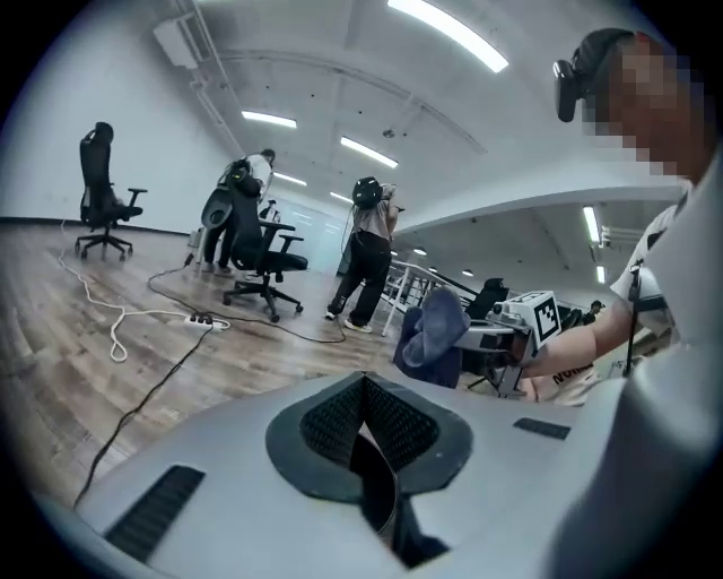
**is the point at (x=312, y=310) nearer to camera compared to the point at (x=288, y=281)
A) No
B) Yes**
B

**is the point at (x=318, y=335) nearer to camera compared to the point at (x=319, y=368)
A) Yes
B) No**
B

**is the point at (x=330, y=232) nearer to camera compared to the point at (x=508, y=205)
A) Yes
B) No**
B

**What is the depth value of the point at (x=453, y=276)?
A) 32.5 feet
B) 68.5 feet
C) 144.5 feet
D) 15.4 feet**
D

**Give me the direct distance from the point at (x=508, y=205) to the point at (x=319, y=368).
A) 9.7 feet
B) 6.7 feet**
A

